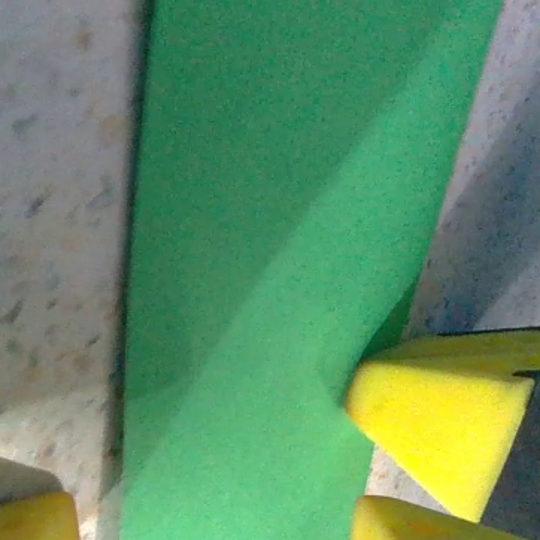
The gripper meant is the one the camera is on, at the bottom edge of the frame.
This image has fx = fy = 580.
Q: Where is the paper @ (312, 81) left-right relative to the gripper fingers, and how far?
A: right 0.7 in
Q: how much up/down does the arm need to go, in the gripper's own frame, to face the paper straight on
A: up 2.5 in
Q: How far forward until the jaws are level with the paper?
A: 1.6 in
